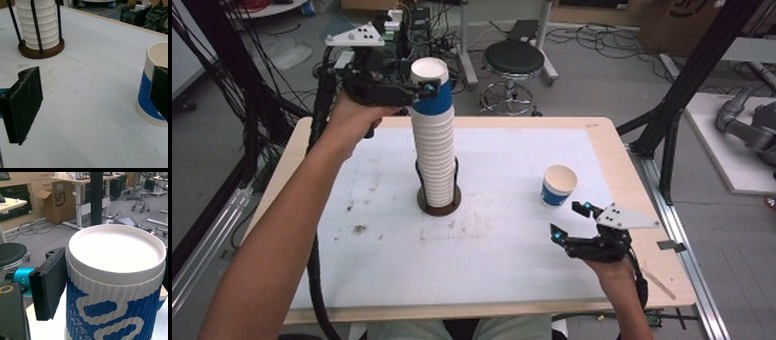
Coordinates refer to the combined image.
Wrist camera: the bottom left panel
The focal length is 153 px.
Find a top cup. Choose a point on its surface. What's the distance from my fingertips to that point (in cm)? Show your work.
Where the fingertips would meet: pixel (113, 266), depth ≈ 11.4 cm
Top cup: pixel (116, 287), depth ≈ 6.6 cm
Forward = object depth - fingertip depth = 6.6 - 11.4 = -4.8 cm
Right of the fingertips ≈ -0.3 cm
Down from the fingertips ≈ 0.6 cm
Total distance = √(forward² + right² + down²) = √((-4.8)² + (-0.3)² + 0.6²) = 4.8 cm
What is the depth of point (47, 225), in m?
2.530
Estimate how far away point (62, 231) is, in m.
2.363
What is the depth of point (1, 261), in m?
1.011
